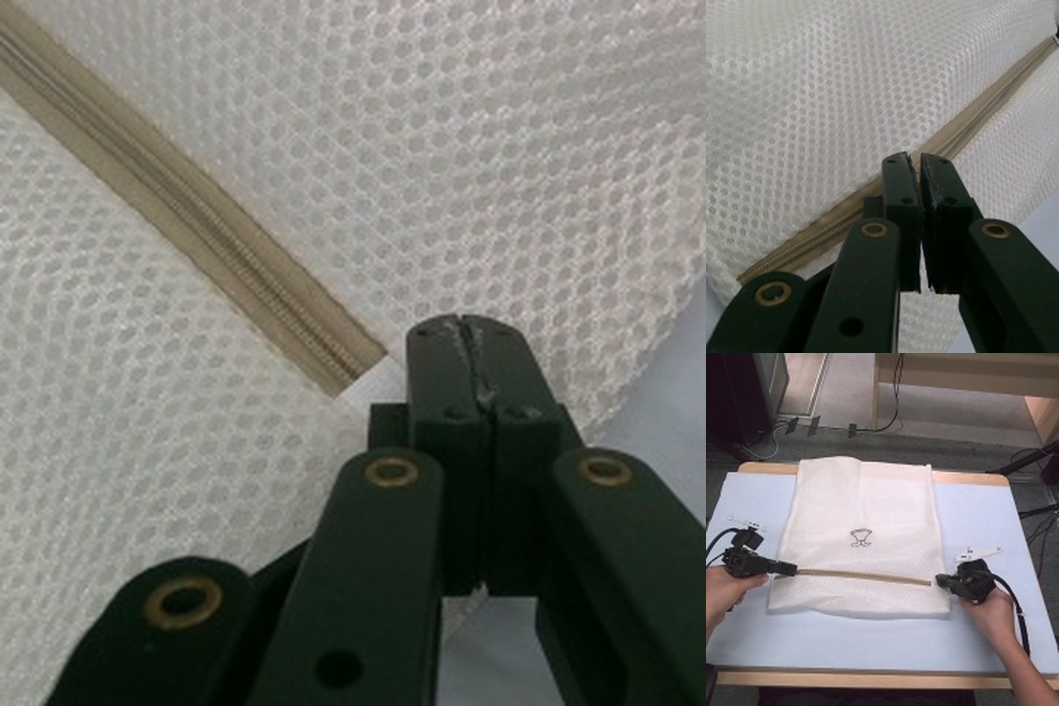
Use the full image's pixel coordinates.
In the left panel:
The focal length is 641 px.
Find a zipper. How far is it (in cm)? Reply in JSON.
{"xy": [165, 192], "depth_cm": 11.9}
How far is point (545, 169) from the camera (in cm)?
10.1
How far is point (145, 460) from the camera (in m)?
0.096
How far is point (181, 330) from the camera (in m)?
0.102
